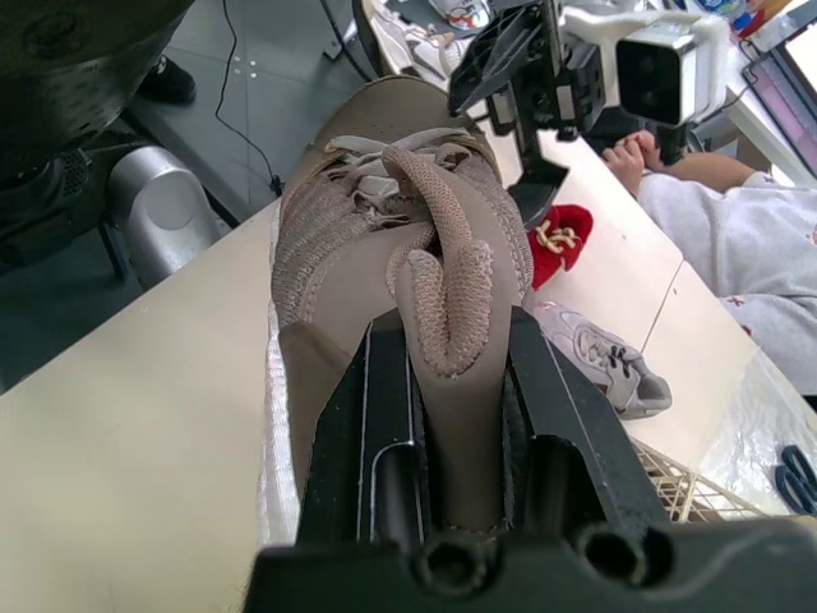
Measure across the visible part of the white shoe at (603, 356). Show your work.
Real size ≈ 13.8 cm
Endpoints: (554, 303), (655, 412)
Apparent size = √((655 − 554)² + (412 − 303)²) = 149 px
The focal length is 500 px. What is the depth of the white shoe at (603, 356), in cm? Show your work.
Distance from the camera = focal length × real size / apparent size = 500 × 13.8 / 149 = 46.3 cm
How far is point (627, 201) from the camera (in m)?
0.681
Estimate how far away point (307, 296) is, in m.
0.118
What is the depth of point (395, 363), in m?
0.070
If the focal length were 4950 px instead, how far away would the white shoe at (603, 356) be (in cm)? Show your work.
Distance from the camera = focal length × real size / apparent size = 4950 × 13.8 / 149 = 458.5 cm
